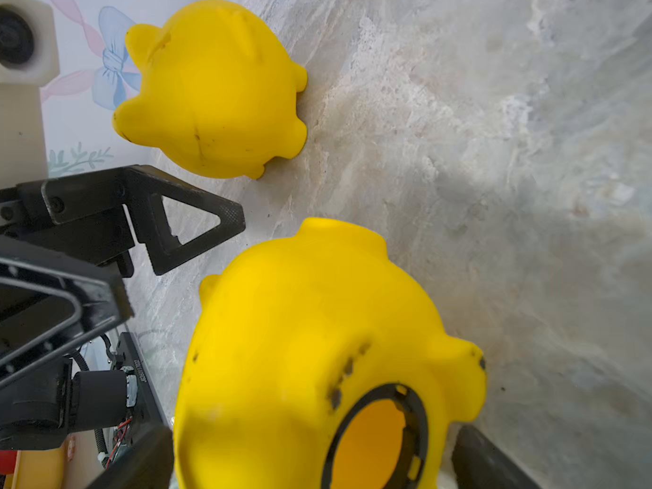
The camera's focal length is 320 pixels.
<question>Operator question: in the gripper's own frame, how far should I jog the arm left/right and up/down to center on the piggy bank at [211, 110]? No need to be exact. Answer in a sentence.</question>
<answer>Move the gripper 67 mm left and 78 mm up.</answer>
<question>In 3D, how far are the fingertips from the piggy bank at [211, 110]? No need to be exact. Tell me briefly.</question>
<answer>Close to 186 mm.</answer>
